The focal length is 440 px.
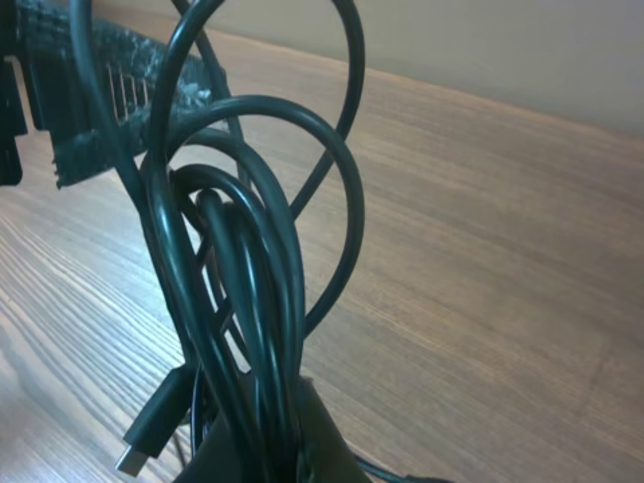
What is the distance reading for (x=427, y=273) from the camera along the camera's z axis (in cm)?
50.4

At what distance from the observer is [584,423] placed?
412 millimetres

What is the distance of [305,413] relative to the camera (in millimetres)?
75

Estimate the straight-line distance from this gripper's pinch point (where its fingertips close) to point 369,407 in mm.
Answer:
360

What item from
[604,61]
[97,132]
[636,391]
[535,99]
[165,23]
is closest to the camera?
[97,132]

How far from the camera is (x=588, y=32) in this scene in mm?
540

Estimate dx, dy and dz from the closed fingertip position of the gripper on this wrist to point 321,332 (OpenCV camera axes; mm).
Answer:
(8, 63, 378)

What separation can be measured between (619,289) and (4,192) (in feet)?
2.695

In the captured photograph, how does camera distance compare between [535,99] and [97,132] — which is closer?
[97,132]

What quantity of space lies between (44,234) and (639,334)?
71.4 centimetres

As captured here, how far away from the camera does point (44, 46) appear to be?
0.140 metres

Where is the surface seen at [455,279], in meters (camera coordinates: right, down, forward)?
(0.145, 0.042, 0.497)

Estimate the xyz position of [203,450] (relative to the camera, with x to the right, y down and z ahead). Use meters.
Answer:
(-0.017, 0.030, 0.062)

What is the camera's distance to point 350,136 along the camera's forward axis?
63.2 cm

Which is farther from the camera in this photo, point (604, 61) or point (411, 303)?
point (604, 61)

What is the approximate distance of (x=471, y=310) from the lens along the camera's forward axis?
476 mm

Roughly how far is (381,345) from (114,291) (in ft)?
1.069

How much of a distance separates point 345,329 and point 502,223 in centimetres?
22.8

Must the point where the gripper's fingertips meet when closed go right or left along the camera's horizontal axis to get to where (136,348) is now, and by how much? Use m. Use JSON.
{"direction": "left", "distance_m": 0.200}

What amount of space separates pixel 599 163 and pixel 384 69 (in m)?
0.332

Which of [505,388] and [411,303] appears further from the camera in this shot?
[411,303]

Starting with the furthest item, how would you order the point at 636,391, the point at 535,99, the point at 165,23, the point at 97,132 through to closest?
the point at 165,23
the point at 535,99
the point at 636,391
the point at 97,132

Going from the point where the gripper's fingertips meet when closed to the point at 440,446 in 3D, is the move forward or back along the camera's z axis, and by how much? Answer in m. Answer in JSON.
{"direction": "forward", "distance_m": 0.312}

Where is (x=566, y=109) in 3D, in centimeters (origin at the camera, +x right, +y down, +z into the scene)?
(33.0, -18.0, 62.3)

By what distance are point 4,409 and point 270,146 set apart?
0.465 metres

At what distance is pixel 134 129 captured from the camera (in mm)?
143

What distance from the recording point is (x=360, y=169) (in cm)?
59.5
